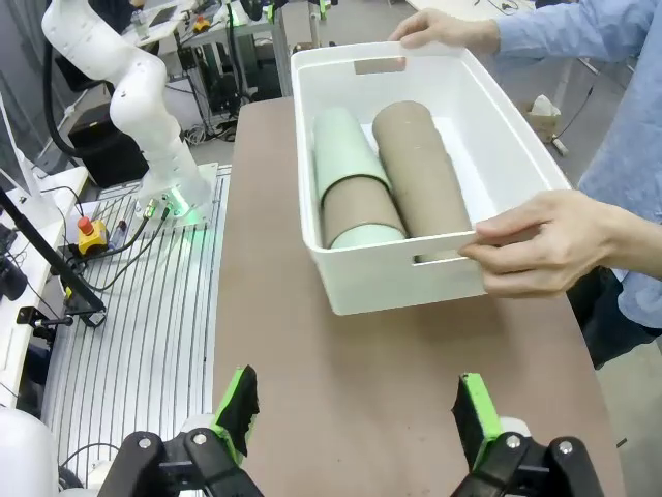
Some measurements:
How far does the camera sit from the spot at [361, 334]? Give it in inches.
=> The spot at [361, 334] sits about 22.1 in away.
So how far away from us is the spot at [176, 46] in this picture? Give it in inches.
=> It's roughly 82.0 in from the lens.
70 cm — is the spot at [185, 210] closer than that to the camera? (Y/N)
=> N
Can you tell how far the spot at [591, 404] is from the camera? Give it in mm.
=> It's about 444 mm away.
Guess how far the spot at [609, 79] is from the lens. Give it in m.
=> The camera is 2.995 m from the spot at [609, 79].
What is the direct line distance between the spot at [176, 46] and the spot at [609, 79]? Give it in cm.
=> 443.6 cm
